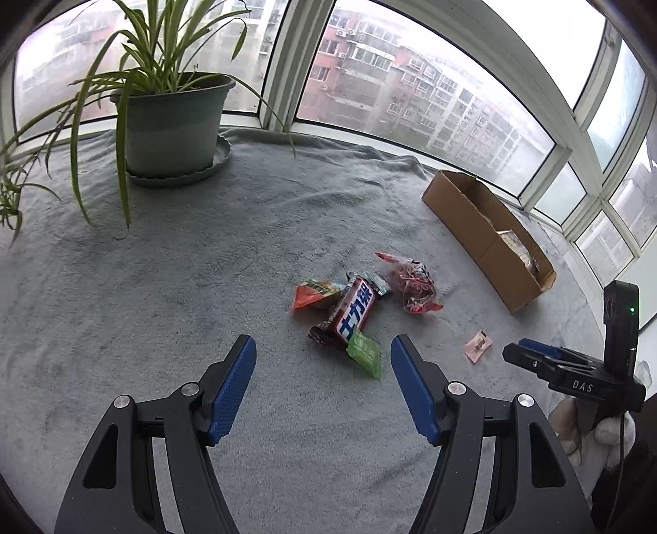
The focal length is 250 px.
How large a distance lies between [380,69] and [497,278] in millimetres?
419

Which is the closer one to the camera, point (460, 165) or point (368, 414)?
point (368, 414)

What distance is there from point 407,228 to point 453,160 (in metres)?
0.409

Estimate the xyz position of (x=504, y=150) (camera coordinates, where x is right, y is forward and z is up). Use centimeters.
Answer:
(53.6, 54.0, 36.3)

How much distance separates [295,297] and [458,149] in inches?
23.67

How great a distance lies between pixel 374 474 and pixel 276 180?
1.060 feet

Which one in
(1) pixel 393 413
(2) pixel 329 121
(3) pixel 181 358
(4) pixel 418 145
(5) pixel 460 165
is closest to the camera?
(3) pixel 181 358

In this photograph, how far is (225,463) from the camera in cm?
11.4

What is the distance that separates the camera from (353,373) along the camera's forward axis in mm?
180

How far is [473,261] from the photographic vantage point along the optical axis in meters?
0.337

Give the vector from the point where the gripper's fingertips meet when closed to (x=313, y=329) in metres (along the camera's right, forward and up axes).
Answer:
(-0.007, 0.052, -0.006)

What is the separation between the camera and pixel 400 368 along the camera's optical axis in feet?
0.320

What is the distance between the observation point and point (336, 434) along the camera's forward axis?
0.480 feet

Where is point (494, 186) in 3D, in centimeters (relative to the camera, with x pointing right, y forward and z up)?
(55.3, 64.8, 28.3)

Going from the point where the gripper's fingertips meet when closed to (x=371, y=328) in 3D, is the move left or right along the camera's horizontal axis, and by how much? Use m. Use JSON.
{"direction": "right", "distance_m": 0.041}

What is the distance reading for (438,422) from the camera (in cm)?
6.2

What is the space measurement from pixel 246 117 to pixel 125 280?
1.176ft

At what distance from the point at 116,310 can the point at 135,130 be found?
180 millimetres

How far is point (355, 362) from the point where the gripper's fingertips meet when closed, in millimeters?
69

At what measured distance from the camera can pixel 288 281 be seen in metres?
0.215

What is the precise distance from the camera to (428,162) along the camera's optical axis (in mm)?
520

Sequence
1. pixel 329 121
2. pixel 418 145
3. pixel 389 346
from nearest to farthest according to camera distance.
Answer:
pixel 389 346 < pixel 329 121 < pixel 418 145

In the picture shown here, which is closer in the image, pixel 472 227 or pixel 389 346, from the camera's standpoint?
pixel 389 346

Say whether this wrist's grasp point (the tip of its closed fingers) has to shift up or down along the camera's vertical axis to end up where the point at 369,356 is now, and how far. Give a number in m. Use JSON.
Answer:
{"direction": "down", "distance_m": 0.026}

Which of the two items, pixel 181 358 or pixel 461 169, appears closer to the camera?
pixel 181 358

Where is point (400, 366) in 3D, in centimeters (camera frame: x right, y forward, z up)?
(3.2, 9.9, -3.9)

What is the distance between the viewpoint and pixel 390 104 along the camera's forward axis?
41.7 centimetres
